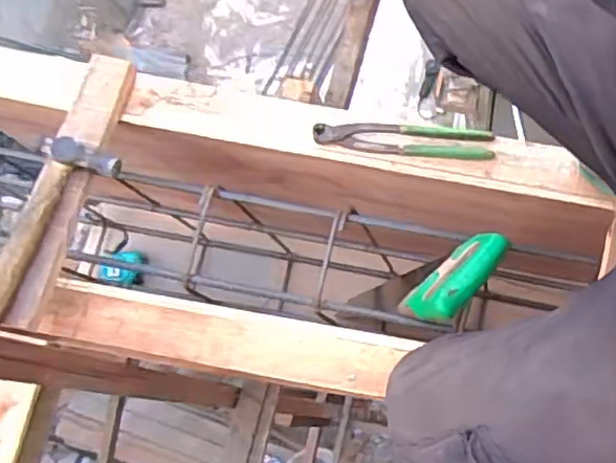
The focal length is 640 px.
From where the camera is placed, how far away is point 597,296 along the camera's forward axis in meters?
0.497

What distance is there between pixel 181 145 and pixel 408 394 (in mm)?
505

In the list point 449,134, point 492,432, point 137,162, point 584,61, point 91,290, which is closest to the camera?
point 584,61

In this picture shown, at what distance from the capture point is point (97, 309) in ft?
2.775

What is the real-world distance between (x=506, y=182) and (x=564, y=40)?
0.290 metres

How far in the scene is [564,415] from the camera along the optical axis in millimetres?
474

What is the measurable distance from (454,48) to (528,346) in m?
0.268

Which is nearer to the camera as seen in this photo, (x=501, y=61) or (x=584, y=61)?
(x=584, y=61)

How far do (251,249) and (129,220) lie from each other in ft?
0.771

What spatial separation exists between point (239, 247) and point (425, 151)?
20.37 inches

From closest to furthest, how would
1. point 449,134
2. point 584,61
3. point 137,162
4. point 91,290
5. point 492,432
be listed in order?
point 584,61 → point 492,432 → point 449,134 → point 91,290 → point 137,162

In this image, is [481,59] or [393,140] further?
[393,140]

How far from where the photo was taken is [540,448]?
1.608ft

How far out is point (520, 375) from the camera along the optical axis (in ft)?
1.713

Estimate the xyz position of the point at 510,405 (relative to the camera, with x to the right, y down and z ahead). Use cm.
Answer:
(17.3, 15.0, 51.7)

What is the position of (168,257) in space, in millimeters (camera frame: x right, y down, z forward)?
(-240, 50, 1264)

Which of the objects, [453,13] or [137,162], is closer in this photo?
[453,13]

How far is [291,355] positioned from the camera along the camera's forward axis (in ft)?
2.519

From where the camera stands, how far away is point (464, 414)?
54.9 centimetres

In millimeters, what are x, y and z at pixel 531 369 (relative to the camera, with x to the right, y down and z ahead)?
(191, 119, 516)

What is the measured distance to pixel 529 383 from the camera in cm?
51.1

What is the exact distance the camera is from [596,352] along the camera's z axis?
18.54 inches

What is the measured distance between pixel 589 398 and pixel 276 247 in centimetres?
79.8
